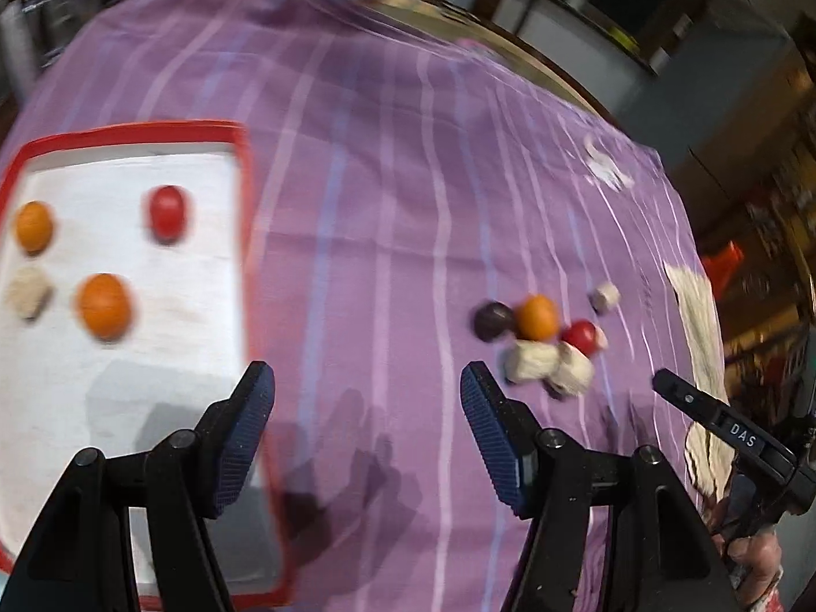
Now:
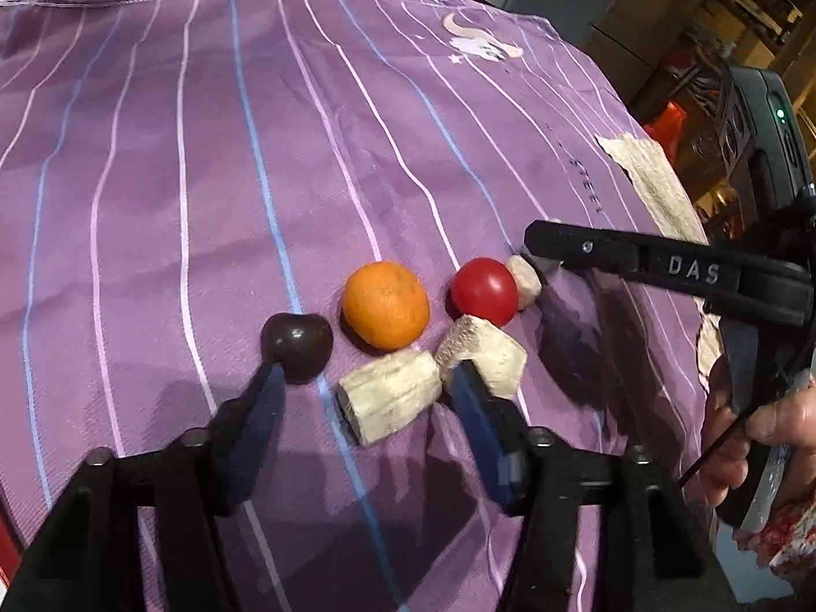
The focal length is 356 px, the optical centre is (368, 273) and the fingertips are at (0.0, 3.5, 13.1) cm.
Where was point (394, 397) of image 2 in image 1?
[540, 361]
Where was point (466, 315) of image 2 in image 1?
[566, 343]
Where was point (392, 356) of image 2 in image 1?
[536, 342]
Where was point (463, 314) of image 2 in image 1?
[564, 342]
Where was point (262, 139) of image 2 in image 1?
[481, 201]
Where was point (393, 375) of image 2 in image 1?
[542, 350]
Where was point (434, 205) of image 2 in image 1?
[563, 277]
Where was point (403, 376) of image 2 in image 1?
[546, 352]
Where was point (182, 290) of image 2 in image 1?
[437, 272]
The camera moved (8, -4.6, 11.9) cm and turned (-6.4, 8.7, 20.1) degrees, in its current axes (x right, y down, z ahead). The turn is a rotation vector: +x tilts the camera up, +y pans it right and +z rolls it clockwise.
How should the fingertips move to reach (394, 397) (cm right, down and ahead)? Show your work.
In image 1: (540, 361)
Lens distortion: noticeable, but triangulation still works here
Without the rotation = (540, 361) rotated by (6.4, -8.7, -20.1) degrees = (488, 266)
Disparity in y = 266 - 397 = -131 px
Pixels from centre = 266 - 273 = -7 px
Depth = (focal length × move down - pixels from centre × move ahead) / disparity = (356 × (-4.6) - (-7) × 11.9) / (-131) = (-1637.6 - (-83.3)) / (-131) = -1554.3 / (-131) = 11.9 cm
Right of the camera ≈ 0.9 cm
Down from the camera ≈ 4.3 cm
From the fingertips = (right, down, depth) - fingertips = (0.9, 4.3, 11.9) - (0.0, 3.5, 13.1) = (0.9, 0.8, -1.2) cm
Would closing now pinch that exact spot? yes
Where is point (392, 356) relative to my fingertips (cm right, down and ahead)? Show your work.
In image 1: (536, 342)
Lens distortion: noticeable, but triangulation still works here
Without the rotation = (536, 342) rotated by (6.4, -8.7, -20.1) degrees = (480, 251)
Disparity in y = 251 - 356 = -105 px
Pixels from centre = 251 - 273 = -22 px
Depth = (focal length × move down - pixels from centre × move ahead) / disparity = (356 × (-4.6) - (-22) × 11.9) / (-105) = (-1637.6 - (-261.8)) / (-105) = -1375.8 / (-105) = 13.1 cm
Right of the camera = (x - centre x) × depth / focal length = (392 - 368) × 13.1 / 356 = 0.9 cm
Down from the camera = (y - centre y) × depth / focal length = (356 - 273) × 13.1 / 356 = 3.1 cm
From the fingertips = (right, down, depth) - fingertips = (0.9, 3.1, 13.1) - (0.0, 3.5, 13.1) = (0.9, -0.4, 0.0) cm
Would closing now pinch that exact spot? yes
